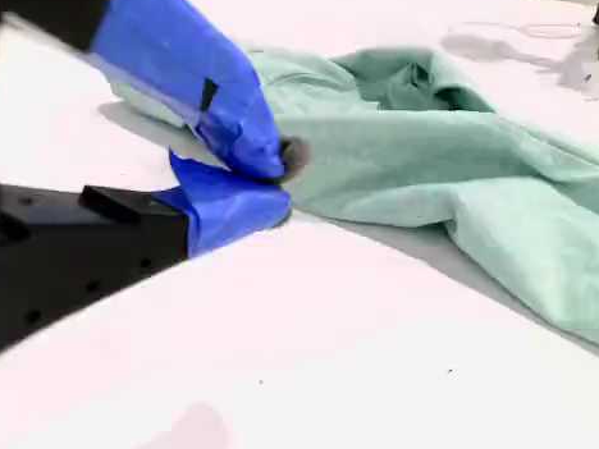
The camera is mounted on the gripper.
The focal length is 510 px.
Check whether the distance from the camera to pixel (575, 280) exceeds 110 millimeters.
(1) No
(2) Yes
2
Check whether the distance from the camera to pixel (420, 218) exceeds 200 millimeters.
(1) No
(2) Yes
1
Check whether the distance from the camera to pixel (510, 337) exceeds 60 millimeters.
(1) Yes
(2) No
1
Check whether the distance from the camera to pixel (316, 32) exceeds 620 millimeters.
(1) No
(2) Yes
1
Check whether the distance from the camera to pixel (274, 441) exceeds 50 millimeters.
(1) Yes
(2) No
1
Check whether the distance from the camera to pixel (318, 196) exceeds 79 millimeters.
(1) Yes
(2) No
1
the depth at pixel (263, 302)?
(1) 146 millimeters
(2) 32 millimeters
(3) 69 millimeters
1
